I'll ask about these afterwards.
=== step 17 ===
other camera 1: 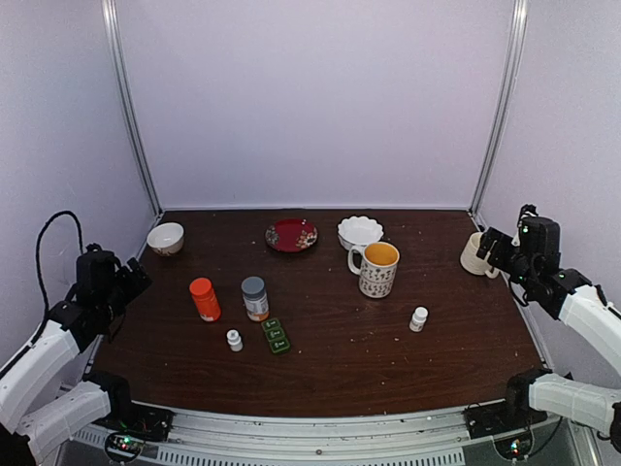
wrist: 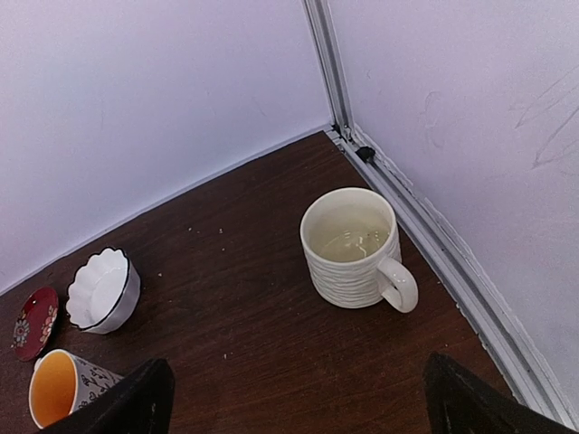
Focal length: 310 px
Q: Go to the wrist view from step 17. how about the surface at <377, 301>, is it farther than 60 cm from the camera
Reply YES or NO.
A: NO
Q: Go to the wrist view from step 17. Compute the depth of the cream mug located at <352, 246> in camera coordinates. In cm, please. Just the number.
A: 34.0
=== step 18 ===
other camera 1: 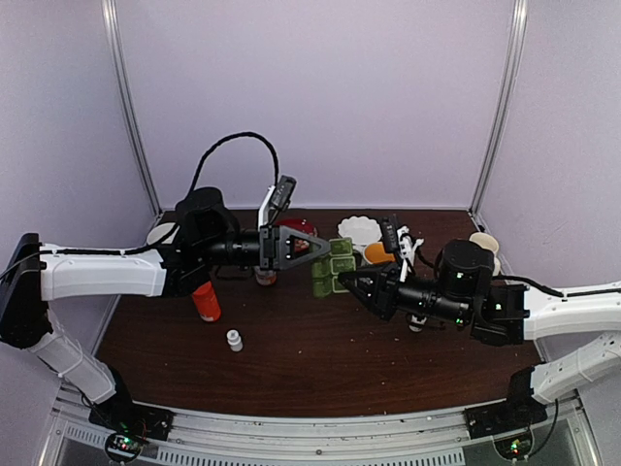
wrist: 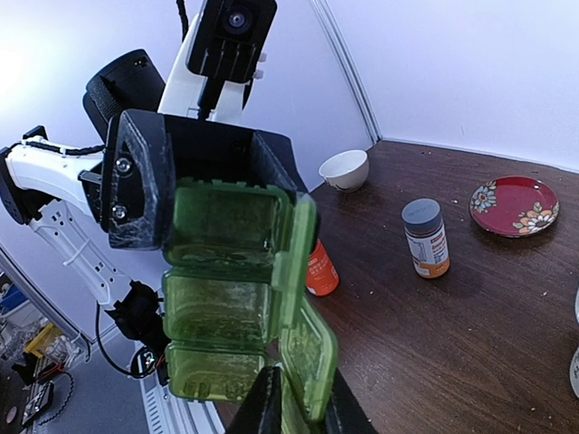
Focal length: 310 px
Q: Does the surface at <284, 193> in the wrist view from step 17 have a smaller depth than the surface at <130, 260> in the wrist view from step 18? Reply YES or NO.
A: YES
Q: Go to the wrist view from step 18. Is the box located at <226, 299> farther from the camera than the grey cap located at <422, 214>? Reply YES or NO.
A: NO
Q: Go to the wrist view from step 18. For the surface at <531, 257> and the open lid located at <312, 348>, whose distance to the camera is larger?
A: surface at <531, 257>
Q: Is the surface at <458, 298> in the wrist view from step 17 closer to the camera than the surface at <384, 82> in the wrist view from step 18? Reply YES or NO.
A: YES
